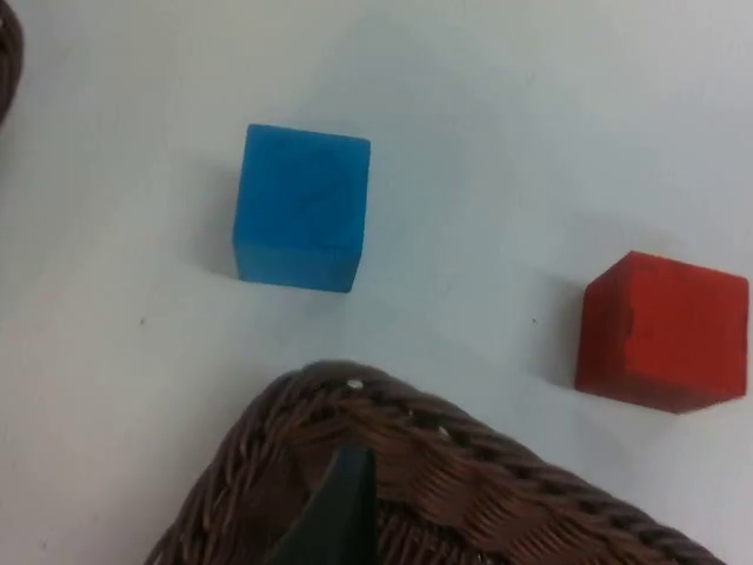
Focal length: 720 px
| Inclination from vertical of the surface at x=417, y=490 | 17° |
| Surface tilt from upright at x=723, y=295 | 88° |
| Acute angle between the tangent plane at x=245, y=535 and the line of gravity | 16° |
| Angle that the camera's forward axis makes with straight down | 20° |
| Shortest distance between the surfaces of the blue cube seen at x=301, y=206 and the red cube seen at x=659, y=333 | 103 millimeters |
